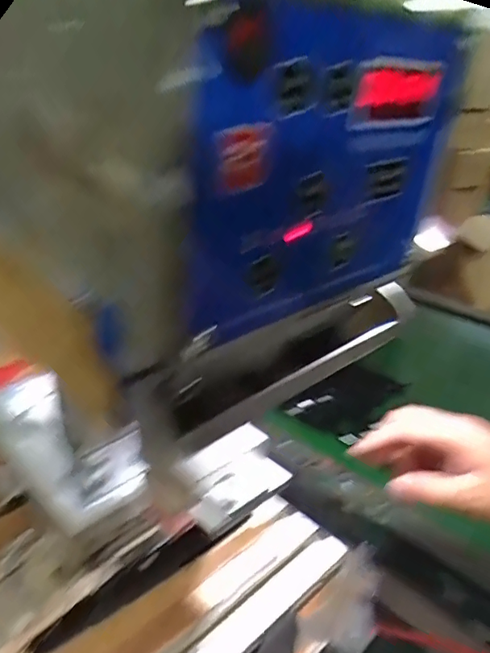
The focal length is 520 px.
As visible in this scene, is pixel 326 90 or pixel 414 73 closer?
pixel 326 90

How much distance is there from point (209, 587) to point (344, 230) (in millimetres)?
314

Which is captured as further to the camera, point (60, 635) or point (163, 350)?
point (60, 635)

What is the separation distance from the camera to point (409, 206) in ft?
0.860

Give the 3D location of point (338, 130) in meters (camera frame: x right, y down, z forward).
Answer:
(0.035, -0.073, 0.196)

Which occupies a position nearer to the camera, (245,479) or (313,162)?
(313,162)

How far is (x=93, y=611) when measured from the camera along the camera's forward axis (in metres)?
0.327

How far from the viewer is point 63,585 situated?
1.522ft

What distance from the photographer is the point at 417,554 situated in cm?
60.1

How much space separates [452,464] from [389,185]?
280 millimetres

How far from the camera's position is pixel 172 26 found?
0.133m

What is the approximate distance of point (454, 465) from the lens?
16.58 inches

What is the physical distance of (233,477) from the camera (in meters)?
0.341

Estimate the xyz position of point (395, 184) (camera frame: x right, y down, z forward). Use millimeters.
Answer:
(67, -63, 233)

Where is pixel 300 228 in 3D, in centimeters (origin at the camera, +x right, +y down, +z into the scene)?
(2.1, -3.7, 19.9)

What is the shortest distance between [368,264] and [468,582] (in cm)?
48.9

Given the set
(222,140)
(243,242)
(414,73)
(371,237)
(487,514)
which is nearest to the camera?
(222,140)

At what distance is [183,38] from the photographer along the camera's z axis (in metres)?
0.134

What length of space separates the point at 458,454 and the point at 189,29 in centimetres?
37.8

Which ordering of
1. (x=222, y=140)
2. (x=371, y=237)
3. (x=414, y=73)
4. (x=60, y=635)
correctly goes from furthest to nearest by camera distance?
(x=60, y=635)
(x=371, y=237)
(x=414, y=73)
(x=222, y=140)

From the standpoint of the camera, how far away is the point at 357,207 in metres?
0.223

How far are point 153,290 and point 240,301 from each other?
3.1cm

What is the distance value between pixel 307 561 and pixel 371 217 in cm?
30.2
